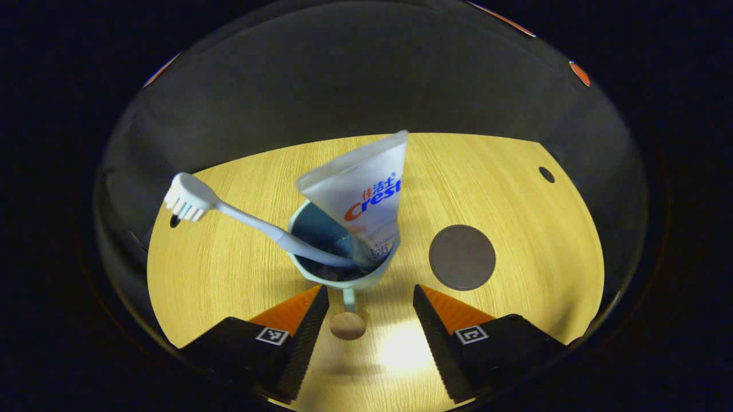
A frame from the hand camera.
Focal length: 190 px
The distance between the lens and the spot at (237, 265) is 25.0 centimeters.
The spot at (284, 155) has a depth from the camera of 37.6 centimeters.
The spot at (507, 213) lies at roughly 29.4 centimeters from the camera.
The z-distance from the camera to the spot at (310, 325) is 8.8 centimeters.
The distance between the lens and the spot at (487, 150) is 38.7 centimeters.
In camera coordinates, the spot at (519, 265) has a depth of 23.6 centimeters.
From where the picture was taken, the spot at (237, 205) is about 31.6 centimeters away.
The straight-line distance between the spot at (519, 265) and the spot at (310, 325) is 34.8 centimeters.
